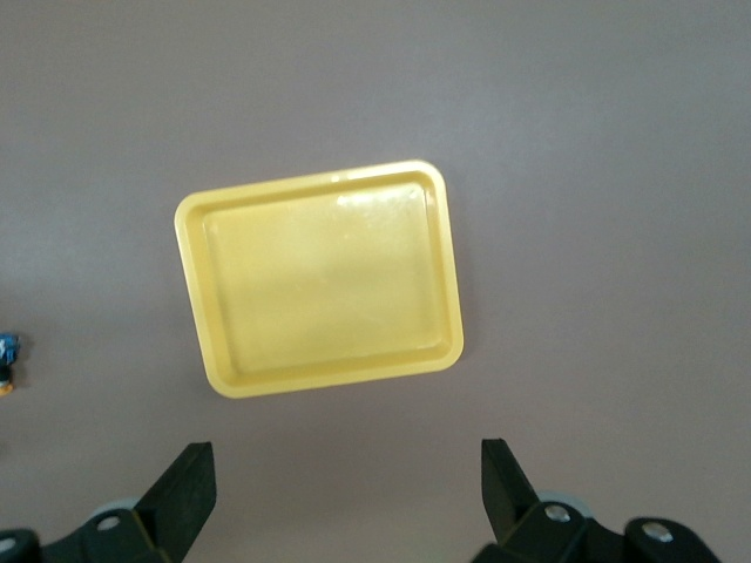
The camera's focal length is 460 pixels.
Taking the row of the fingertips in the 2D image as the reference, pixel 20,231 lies above it.
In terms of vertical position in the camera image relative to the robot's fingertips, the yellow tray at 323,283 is further up.
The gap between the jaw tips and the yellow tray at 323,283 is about 43.4 cm.
